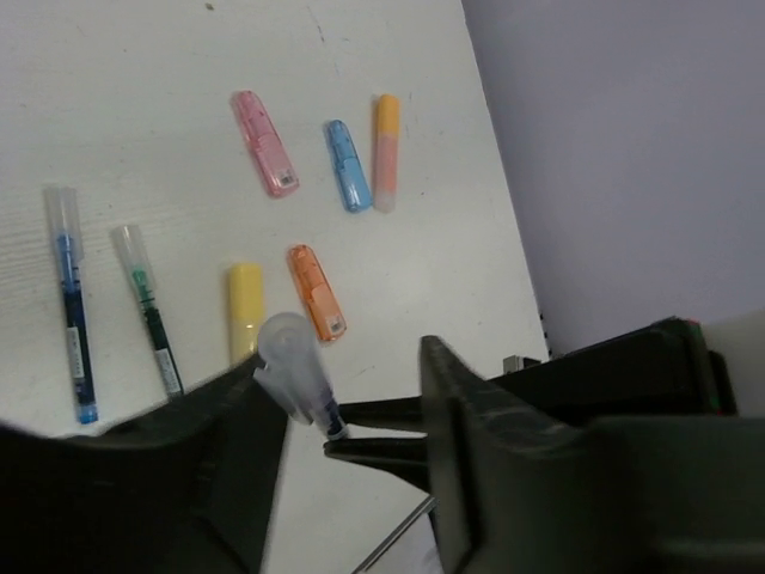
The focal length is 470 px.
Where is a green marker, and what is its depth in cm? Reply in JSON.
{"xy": [128, 239], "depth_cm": 30.0}
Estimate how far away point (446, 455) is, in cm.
9.3
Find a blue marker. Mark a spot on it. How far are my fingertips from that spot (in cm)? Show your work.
Where the fingertips would meet: pixel (356, 344), depth ≈ 14.9 cm
Blue marker: pixel (60, 197), depth ≈ 27.9 cm
Forward = object depth - fingertip depth = 27.9 - 14.9 = 13.0 cm
Right of the fingertips ≈ -18.3 cm
Down from the fingertips ≈ -7.3 cm
Distance = √(forward² + right² + down²) = √(13.0² + (-18.3)² + (-7.3)²) = 23.6 cm
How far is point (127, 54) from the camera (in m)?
0.313
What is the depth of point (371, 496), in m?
0.432
